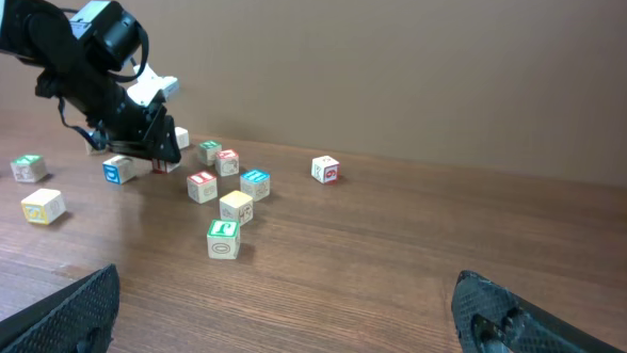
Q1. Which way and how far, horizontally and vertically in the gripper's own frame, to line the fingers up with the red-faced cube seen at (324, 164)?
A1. 5.4 cm right, 15.0 cm down

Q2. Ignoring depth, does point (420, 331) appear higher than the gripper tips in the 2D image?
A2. no

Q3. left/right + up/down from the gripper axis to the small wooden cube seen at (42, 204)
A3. 28.8 cm left, 14.2 cm down

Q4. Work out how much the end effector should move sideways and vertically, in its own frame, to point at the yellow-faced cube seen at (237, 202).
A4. 6.1 cm left, 14.8 cm down

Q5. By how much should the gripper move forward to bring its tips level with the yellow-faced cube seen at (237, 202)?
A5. 28.6 cm

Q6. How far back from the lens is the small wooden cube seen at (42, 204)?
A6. 40.0 cm

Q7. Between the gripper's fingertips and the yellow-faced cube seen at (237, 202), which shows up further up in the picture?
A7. the yellow-faced cube seen at (237, 202)

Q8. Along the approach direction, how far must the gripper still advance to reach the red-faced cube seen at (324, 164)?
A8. 39.7 cm

